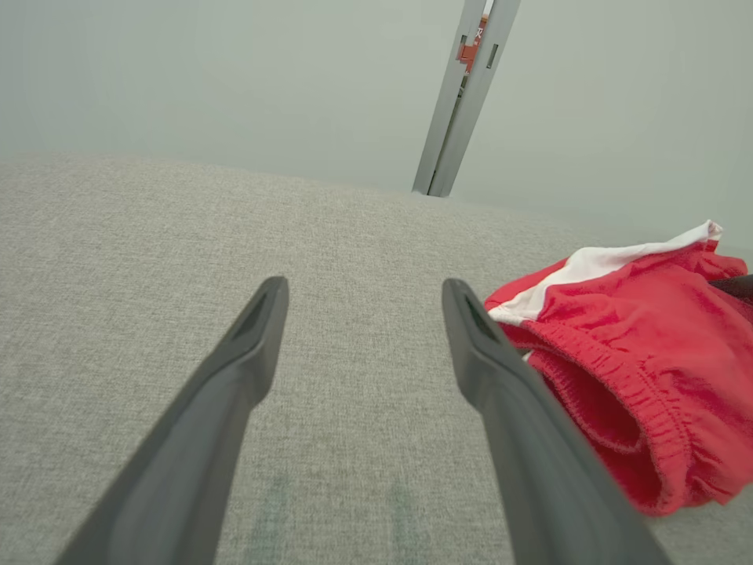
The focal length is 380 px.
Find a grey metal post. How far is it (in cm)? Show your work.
Pixel: (467, 94)
Edge pixels: (441, 87), (484, 101)
Apparent size = sqrt((484 - 441)^2 + (101 - 87)^2) = 45 px
Real size ≈ 7.8 cm
Distance from the camera = focal length * real size / apparent size = 380 * 7.8 / 45 = 65.9 cm
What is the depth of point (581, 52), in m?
0.594
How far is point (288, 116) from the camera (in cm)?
64.0
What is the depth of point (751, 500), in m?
0.178
